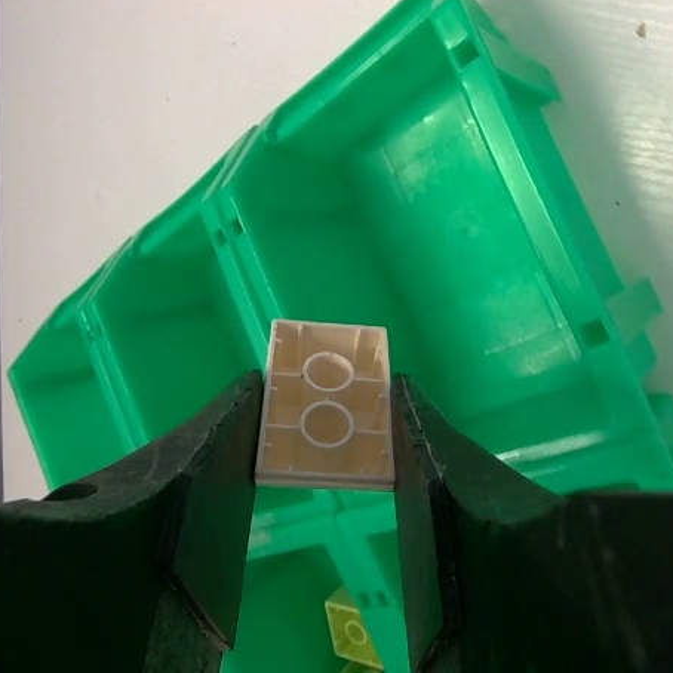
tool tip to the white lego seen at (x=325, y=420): 1 centimetre.
